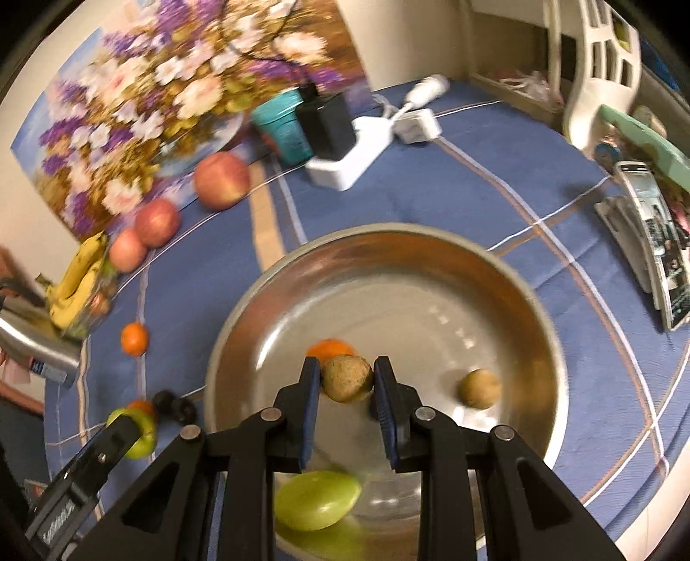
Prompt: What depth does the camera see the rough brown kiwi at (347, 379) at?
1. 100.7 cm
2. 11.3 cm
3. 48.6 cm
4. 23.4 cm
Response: 2.

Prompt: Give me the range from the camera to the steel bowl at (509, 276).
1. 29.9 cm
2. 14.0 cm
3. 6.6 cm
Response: 2.

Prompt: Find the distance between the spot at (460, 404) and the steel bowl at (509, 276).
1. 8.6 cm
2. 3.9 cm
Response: 1.

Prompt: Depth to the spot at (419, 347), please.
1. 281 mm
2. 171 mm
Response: 2.

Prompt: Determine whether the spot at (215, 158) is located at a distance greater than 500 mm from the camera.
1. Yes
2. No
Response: 2.

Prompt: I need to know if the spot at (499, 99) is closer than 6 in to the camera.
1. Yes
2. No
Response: 2.

